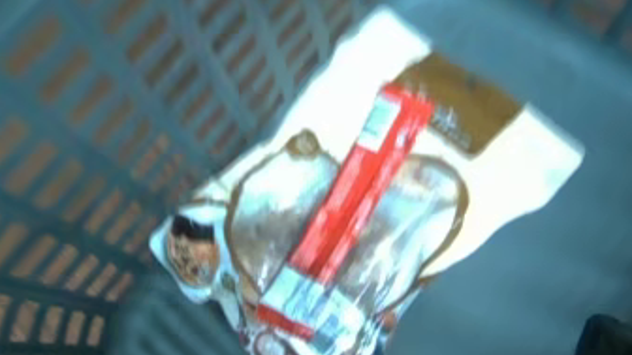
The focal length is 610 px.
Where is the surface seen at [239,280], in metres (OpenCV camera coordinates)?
(-0.045, 0.060, 0.357)

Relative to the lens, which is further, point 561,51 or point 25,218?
point 561,51

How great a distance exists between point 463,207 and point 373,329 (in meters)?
0.09

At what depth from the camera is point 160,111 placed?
0.961 feet

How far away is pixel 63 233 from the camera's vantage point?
0.939 feet

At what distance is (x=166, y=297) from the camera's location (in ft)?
1.24

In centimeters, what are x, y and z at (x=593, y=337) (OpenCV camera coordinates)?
(3.9, 2.3, 9.4)

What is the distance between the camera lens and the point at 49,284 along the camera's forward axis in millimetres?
299

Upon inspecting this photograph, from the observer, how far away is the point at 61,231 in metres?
0.28

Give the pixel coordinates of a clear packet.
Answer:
[343, 235]

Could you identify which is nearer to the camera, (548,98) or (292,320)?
(292,320)

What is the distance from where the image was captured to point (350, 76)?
0.41m

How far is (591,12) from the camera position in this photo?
1.237ft

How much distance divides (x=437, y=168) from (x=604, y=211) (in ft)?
0.31

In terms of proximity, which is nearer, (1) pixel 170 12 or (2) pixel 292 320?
(1) pixel 170 12

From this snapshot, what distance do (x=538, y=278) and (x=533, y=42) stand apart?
150 millimetres

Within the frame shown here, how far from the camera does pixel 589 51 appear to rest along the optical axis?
0.40m

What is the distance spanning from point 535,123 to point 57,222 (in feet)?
0.92
